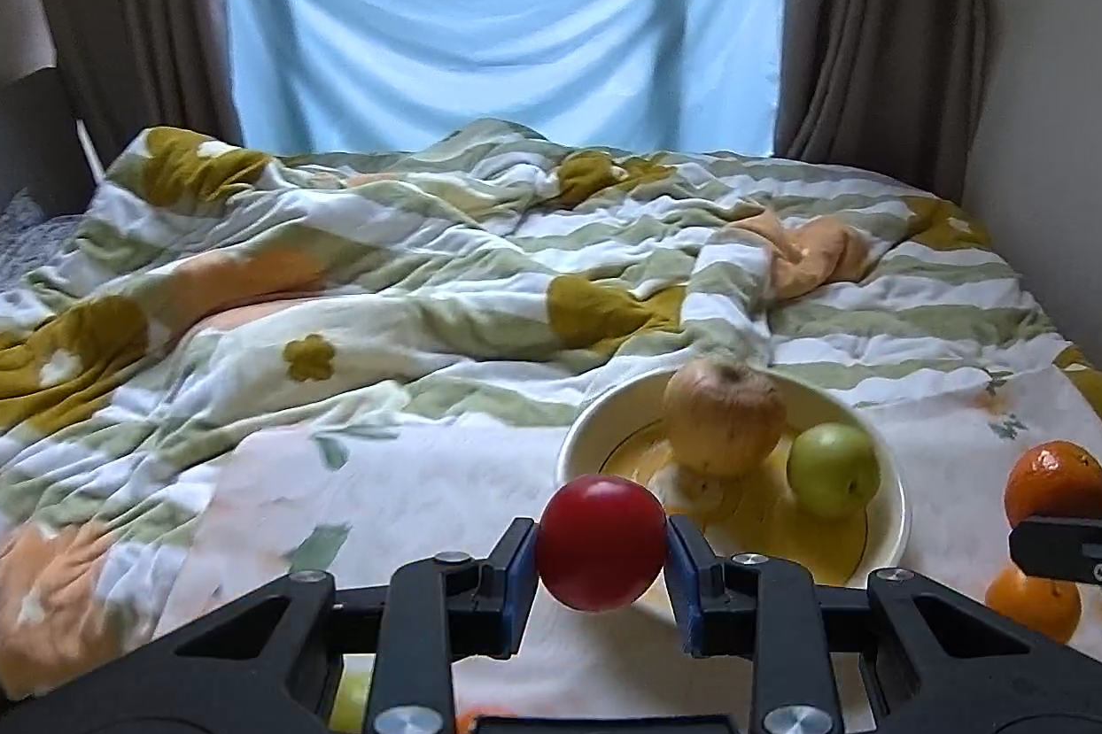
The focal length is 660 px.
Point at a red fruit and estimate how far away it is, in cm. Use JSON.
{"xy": [602, 543], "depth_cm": 13.2}
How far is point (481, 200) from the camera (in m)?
1.030
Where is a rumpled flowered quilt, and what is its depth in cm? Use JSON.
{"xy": [426, 287], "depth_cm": 83.8}
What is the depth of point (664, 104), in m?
1.443
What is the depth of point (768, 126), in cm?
149.3
